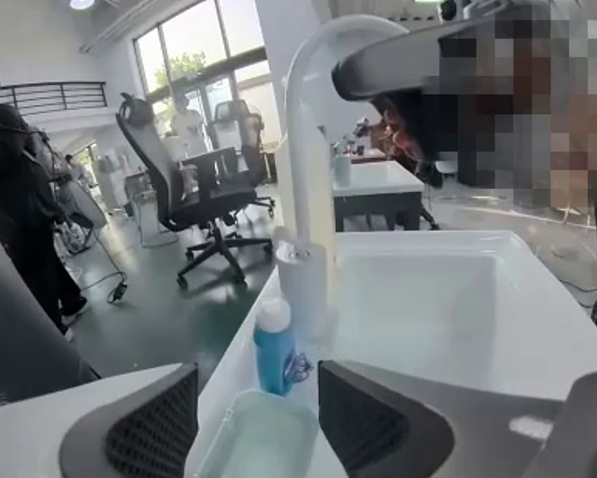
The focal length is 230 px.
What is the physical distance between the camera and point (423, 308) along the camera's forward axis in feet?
1.47

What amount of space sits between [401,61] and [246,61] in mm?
5281

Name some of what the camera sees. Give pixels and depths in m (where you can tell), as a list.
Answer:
- small clear plastic tray (252, 472)
- little blue bottle (274, 342): 0.177 m

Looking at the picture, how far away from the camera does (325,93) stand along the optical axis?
150.62 inches

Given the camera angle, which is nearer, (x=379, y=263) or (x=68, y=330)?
(x=379, y=263)

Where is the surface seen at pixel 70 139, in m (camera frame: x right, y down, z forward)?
(-4.975, -2.371, 3.523)

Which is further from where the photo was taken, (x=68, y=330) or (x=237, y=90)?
(x=237, y=90)

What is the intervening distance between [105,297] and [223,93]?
4.60 metres

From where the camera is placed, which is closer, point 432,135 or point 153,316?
point 432,135

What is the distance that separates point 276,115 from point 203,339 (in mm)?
4552

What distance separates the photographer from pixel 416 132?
0.15m

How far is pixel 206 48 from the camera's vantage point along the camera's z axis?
385.1cm

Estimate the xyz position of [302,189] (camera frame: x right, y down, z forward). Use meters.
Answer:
(0.005, -0.052, 0.244)

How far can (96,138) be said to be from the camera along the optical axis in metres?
3.98

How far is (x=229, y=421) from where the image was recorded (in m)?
0.16

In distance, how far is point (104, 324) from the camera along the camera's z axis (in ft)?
3.37

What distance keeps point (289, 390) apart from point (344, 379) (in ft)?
0.54

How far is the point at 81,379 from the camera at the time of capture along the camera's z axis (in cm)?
21.8
